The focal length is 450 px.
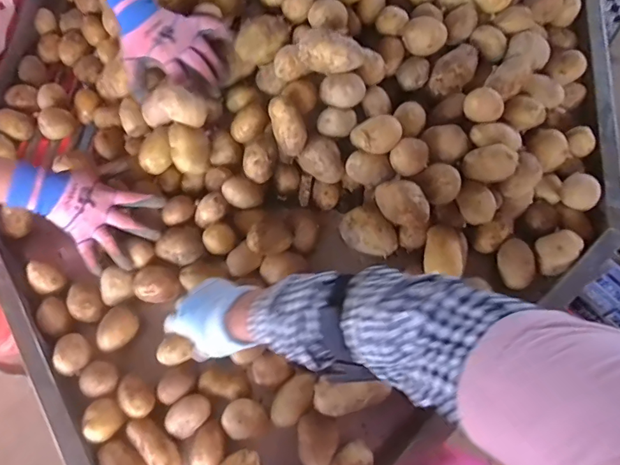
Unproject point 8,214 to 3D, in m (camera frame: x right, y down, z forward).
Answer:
(-0.437, -0.026, 0.625)

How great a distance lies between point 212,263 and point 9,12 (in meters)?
0.499

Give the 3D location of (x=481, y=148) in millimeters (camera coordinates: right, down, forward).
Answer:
(224, -109, 611)

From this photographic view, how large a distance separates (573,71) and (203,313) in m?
0.651

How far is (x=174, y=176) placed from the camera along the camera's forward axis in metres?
0.670

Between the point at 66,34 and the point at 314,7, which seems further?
the point at 66,34

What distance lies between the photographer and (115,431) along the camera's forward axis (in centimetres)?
52.6

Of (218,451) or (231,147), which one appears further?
(231,147)

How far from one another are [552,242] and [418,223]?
0.183 metres

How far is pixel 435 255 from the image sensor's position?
0.602 m

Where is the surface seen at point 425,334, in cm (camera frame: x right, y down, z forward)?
(8.2, 7.4, 32.3)

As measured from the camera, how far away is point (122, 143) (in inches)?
27.29

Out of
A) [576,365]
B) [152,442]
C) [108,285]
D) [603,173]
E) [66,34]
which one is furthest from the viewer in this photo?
[66,34]

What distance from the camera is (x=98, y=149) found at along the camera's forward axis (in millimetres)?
681

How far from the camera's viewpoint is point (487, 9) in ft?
2.300

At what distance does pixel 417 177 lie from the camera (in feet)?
2.028

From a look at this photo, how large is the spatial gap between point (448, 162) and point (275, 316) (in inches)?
14.05

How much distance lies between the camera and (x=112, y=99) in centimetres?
70.9

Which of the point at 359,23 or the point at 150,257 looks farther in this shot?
the point at 359,23

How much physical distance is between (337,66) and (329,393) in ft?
1.380

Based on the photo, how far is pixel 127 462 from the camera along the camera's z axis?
0.512 meters

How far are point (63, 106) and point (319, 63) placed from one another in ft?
1.424

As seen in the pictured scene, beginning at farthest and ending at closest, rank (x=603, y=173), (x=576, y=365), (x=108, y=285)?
(x=603, y=173) → (x=108, y=285) → (x=576, y=365)
